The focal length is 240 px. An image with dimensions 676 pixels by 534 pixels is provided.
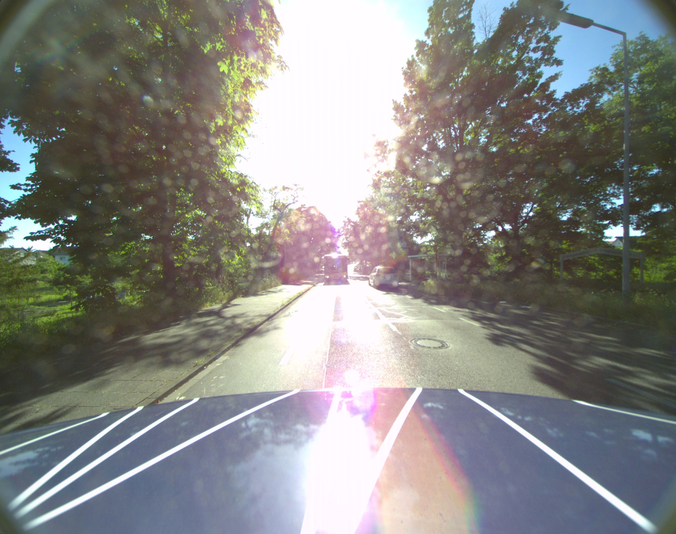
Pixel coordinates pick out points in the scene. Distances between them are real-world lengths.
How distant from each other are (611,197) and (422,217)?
45.2 feet

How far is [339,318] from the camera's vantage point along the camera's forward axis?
7.77 meters

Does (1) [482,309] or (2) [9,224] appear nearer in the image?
(2) [9,224]

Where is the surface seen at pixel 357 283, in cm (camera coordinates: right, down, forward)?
(176, 134, 2301)

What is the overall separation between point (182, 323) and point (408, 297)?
1000 centimetres

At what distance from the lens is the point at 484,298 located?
11.2m

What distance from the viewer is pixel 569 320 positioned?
22.8 ft

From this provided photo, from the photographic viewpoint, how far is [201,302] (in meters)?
9.25

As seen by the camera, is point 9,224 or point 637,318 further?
point 637,318

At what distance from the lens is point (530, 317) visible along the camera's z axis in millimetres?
7583

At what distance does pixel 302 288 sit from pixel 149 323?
11813mm

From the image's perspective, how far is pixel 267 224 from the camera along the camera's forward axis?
1009 inches

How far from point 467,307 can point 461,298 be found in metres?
2.32

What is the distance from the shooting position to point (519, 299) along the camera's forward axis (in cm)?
949

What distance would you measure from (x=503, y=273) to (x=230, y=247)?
24173mm

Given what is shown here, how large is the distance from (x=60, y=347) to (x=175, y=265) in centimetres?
621

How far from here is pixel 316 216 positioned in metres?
42.5

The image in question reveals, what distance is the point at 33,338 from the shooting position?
452 cm

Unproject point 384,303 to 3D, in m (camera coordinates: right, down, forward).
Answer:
(2.02, 1.53, 10.66)

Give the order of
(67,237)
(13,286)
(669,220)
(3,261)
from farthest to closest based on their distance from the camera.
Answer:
(669,220)
(3,261)
(13,286)
(67,237)

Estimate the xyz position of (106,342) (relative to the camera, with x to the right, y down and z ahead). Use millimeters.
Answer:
(-5043, 1569, 5141)

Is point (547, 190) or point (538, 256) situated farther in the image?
point (538, 256)

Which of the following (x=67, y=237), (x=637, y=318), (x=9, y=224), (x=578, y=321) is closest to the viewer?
(x=9, y=224)
